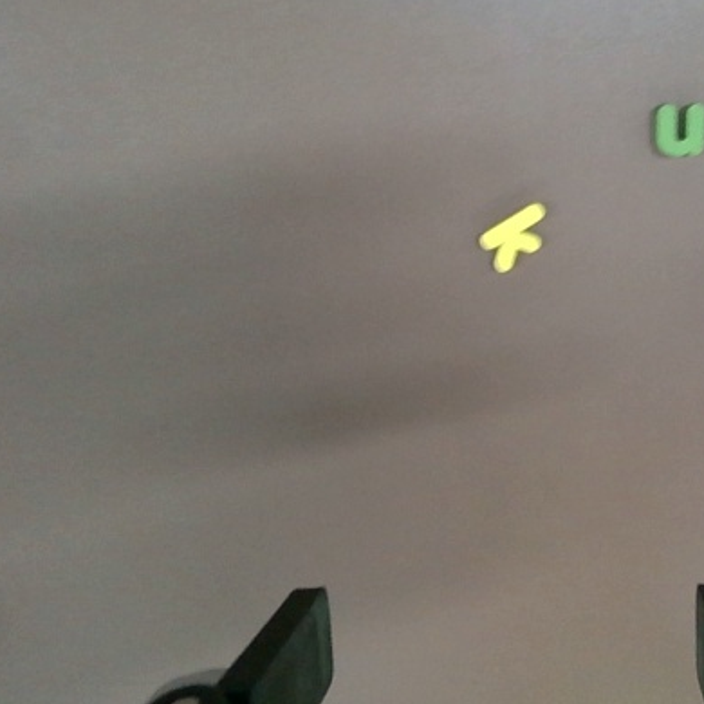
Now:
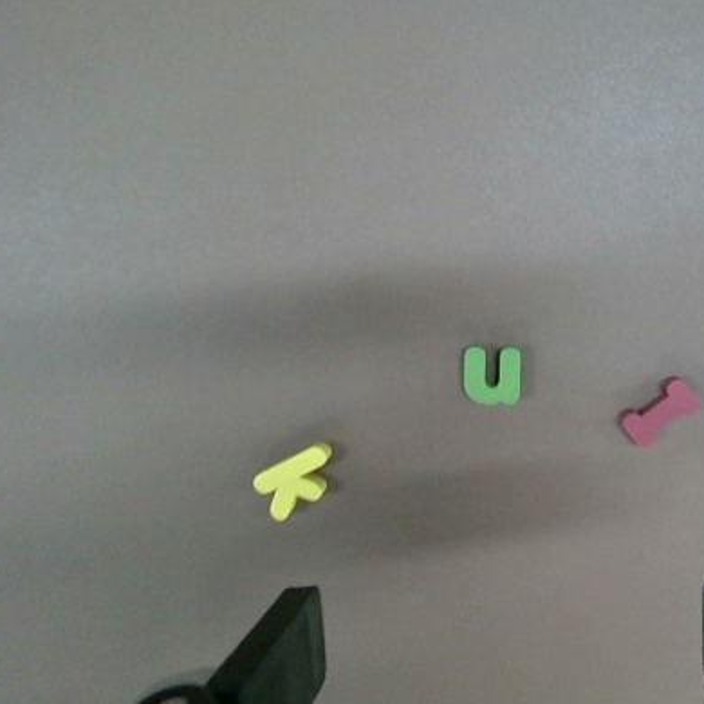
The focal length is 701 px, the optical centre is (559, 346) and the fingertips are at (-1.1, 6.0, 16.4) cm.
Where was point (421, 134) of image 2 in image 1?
out of view
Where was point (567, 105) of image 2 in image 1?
out of view
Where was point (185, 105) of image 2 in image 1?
out of view
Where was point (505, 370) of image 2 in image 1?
[692, 125]
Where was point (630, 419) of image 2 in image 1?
out of view
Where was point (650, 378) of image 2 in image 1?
out of view
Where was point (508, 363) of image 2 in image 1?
[693, 120]
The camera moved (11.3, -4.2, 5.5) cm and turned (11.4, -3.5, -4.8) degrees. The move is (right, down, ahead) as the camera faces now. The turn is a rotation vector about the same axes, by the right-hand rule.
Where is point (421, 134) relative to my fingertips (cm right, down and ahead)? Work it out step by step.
Match in image 1: out of view, so can't triangulate
Depth ≈ 27.6 cm
Right of the camera = (x - centre x) × depth / focal length = (421 - 559) × 27.6 / 701 = -5.4 cm
Down from the camera = (y - centre y) × depth / focal length = (134 - 346) × 27.6 / 701 = -8.3 cm
From the fingertips = (right, down, depth) - fingertips = (-5.4, -8.3, 27.6) - (-1.1, 6.0, 16.4) = (-4.3, -14.3, 11.2) cm
Between the fingers? no
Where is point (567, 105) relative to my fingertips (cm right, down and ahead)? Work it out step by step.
Match in image 1: out of view, so can't triangulate
Depth ≈ 27.7 cm
Right of the camera = (x - centre x) × depth / focal length = (567 - 559) × 27.7 / 701 = 0.3 cm
Down from the camera = (y - centre y) × depth / focal length = (105 - 346) × 27.7 / 701 = -9.5 cm
From the fingertips = (right, down, depth) - fingertips = (0.3, -9.5, 27.7) - (-1.1, 6.0, 16.4) = (1.4, -15.5, 11.3) cm
Between the fingers? no
